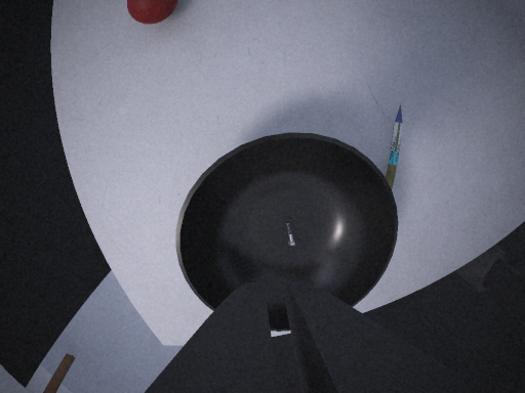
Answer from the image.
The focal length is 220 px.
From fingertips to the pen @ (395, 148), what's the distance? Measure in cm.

16.4 cm

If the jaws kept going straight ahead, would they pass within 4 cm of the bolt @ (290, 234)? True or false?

true

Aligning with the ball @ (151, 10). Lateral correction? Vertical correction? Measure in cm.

left: 8.8 cm, up: 18.3 cm

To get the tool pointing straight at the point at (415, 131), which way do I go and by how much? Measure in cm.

right: 15.0 cm, up: 10.1 cm

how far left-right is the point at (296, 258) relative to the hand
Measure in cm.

right: 3.1 cm

